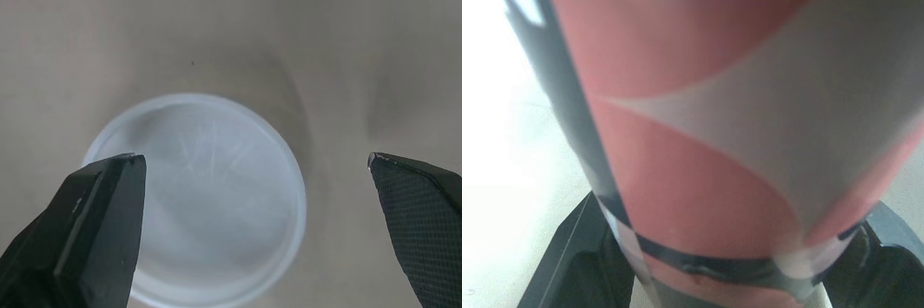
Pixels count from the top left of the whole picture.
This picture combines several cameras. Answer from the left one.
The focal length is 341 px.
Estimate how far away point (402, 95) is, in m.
0.11
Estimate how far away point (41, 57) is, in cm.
11.0
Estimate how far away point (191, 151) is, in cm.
10.6
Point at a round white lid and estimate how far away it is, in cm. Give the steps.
Location: (199, 208)
Endpoints: (164, 96), (242, 304)
Size in the image = √((242 - 164)² + (304 - 96)²) = 222 px
Actual size ≈ 7.1 cm
Depth = focal length × actual size / size in the image = 341 × 7.1 / 222 = 10.9 cm
